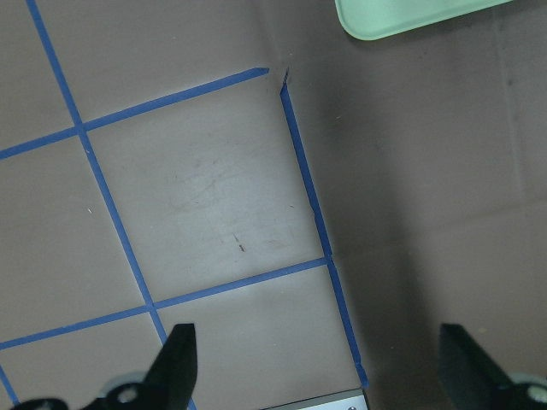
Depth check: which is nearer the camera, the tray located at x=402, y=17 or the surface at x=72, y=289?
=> tray located at x=402, y=17
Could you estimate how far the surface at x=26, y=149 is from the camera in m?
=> 0.481
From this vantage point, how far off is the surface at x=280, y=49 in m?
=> 0.445
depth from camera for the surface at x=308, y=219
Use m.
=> 0.491
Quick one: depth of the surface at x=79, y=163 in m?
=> 0.483
